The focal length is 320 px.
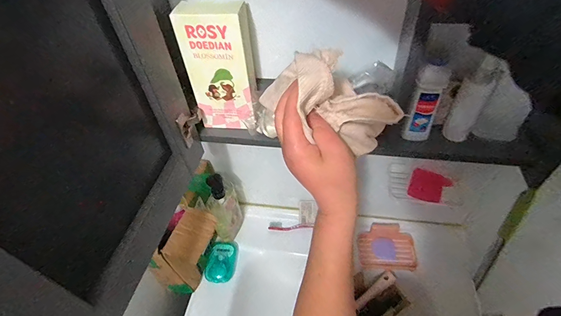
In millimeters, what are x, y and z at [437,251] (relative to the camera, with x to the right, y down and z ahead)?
(350, 208, 708)

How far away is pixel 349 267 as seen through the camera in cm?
33.6

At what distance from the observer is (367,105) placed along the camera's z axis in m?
0.353

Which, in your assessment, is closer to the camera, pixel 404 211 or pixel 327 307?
pixel 327 307

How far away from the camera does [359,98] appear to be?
1.156 feet

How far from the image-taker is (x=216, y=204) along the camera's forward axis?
2.325 ft

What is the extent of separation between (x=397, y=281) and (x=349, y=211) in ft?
1.465

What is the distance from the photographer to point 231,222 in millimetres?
746

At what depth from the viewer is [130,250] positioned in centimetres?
40.0

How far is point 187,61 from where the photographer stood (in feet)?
1.509

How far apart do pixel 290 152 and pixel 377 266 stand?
1.598ft

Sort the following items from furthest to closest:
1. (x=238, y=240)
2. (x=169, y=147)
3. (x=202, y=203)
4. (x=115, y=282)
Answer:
(x=238, y=240) > (x=202, y=203) > (x=169, y=147) > (x=115, y=282)

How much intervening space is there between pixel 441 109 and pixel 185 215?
48.0 centimetres

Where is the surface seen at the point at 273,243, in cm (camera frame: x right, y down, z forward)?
(-1.6, 20.4, 76.5)

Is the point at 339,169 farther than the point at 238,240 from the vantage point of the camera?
No

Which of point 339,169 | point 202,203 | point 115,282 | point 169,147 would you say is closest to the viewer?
point 339,169

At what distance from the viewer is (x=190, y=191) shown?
646mm

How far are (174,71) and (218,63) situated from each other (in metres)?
0.062

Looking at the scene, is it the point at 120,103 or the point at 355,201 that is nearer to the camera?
the point at 355,201

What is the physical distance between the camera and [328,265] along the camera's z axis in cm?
32.9

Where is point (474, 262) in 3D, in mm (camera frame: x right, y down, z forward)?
(417, 223, 682)

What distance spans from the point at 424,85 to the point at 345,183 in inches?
8.07

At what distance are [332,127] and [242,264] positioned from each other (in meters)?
0.508
